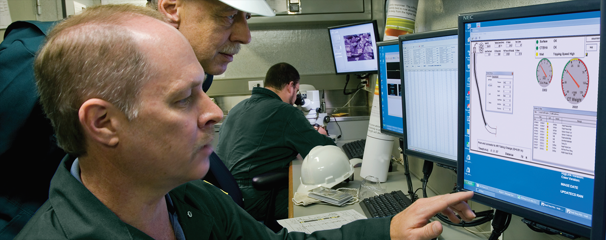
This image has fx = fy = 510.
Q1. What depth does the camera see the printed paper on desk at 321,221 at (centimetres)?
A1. Approximately 140 cm.

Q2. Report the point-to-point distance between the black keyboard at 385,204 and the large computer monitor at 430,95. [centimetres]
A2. Approximately 35 cm.

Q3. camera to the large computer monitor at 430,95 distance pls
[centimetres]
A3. Approximately 133 cm.

